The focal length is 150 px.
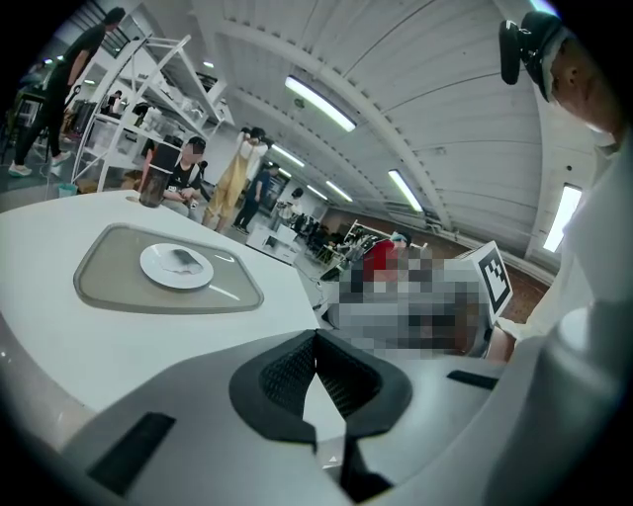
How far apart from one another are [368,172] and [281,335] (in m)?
4.232

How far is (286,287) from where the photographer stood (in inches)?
19.10

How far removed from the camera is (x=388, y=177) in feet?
10.402

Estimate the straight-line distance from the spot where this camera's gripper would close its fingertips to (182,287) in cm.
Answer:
26.5

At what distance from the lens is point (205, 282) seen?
261mm

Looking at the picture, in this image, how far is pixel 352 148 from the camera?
2.920 m

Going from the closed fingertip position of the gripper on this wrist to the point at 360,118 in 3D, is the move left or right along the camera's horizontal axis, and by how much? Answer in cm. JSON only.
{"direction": "right", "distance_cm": 75.5}

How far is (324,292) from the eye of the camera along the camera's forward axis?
108.04 inches

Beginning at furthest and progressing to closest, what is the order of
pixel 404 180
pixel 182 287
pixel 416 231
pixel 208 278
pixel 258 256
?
pixel 416 231 > pixel 404 180 > pixel 258 256 > pixel 208 278 > pixel 182 287

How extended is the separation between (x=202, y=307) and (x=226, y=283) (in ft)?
0.348

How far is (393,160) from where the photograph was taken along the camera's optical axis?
2505mm

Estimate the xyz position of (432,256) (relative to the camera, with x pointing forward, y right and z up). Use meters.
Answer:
(3.178, 2.940, -0.065)

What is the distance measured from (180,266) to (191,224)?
0.317m

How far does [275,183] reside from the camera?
4.458 metres

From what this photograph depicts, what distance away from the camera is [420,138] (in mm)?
1599

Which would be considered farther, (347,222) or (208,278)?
(347,222)

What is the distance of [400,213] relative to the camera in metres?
3.897

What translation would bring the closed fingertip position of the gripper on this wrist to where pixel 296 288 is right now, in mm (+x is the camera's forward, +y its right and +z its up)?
(412, -74, -69)

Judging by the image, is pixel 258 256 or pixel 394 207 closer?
pixel 258 256

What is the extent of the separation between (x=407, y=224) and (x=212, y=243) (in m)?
4.897

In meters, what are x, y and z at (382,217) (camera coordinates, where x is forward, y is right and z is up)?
(4.773, 2.294, 1.227)

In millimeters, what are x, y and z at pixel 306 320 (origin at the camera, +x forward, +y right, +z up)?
(373, -23, -176)

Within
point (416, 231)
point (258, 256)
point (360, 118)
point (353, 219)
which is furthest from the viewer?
point (353, 219)

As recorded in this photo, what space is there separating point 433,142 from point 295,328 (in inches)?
108.17

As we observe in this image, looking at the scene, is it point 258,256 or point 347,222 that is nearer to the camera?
point 258,256

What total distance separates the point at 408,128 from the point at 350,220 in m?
3.452

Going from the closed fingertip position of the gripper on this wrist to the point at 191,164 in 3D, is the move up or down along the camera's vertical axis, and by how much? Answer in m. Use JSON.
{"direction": "up", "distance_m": 0.960}
